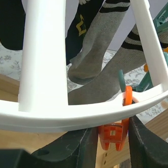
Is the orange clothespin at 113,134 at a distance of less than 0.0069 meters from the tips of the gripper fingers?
No.
